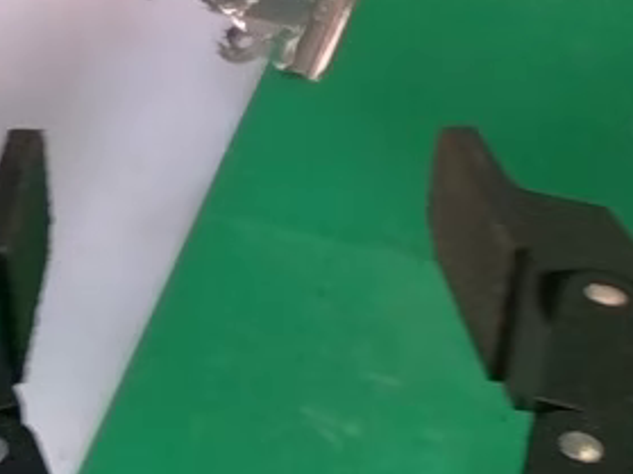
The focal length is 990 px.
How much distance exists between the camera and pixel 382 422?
1.104 feet

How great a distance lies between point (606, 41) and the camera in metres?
0.41

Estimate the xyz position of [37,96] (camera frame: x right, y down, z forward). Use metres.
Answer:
(-0.175, -0.088, 0.597)

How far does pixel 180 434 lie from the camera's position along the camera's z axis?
13.51 inches

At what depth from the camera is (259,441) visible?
33.8cm

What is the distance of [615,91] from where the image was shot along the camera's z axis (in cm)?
39.5

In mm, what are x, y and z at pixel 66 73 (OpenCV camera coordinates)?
(-158, -103, 605)

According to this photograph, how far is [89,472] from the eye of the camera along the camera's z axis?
0.34 meters

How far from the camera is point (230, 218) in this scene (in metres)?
0.39

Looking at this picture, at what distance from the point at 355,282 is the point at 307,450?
0.209 ft

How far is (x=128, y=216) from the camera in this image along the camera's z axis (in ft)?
1.75

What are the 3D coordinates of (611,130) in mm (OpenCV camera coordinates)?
(108, -41, 386)

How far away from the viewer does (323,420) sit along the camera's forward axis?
33.9 centimetres

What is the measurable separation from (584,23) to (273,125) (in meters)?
0.13
